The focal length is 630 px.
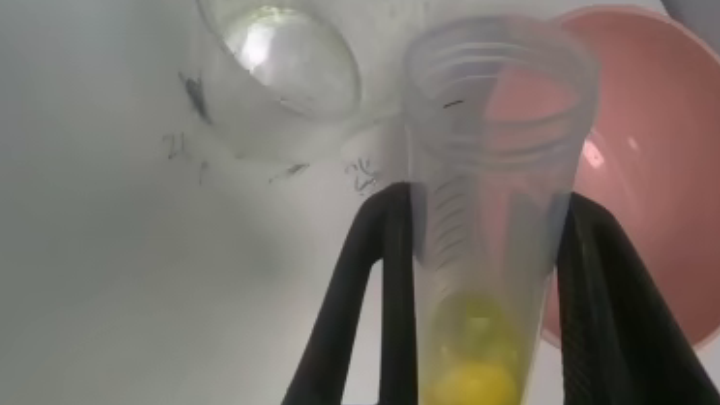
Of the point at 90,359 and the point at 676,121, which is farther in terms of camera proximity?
the point at 676,121

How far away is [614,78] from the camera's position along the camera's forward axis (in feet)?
0.937

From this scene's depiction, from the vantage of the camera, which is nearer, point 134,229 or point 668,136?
point 134,229

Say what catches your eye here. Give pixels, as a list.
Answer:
- tube (480, 252)

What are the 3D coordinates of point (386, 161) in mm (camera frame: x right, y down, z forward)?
(13, -19, 297)

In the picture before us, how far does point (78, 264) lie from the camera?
26.0 cm

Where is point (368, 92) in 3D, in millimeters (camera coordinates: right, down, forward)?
(5, -51, 297)

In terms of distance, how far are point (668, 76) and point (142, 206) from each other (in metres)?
0.238

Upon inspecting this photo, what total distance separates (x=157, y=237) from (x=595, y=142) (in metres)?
0.209

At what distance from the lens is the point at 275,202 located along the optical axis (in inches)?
11.13

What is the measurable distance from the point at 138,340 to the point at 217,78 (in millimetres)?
114

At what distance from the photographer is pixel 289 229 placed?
283 mm

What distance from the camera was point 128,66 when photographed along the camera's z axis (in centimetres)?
27.3

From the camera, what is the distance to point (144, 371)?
0.859ft

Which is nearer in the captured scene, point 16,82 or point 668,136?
point 16,82

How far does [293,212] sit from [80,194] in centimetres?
8.4

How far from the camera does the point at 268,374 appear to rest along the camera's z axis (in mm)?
274

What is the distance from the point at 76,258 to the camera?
0.260m
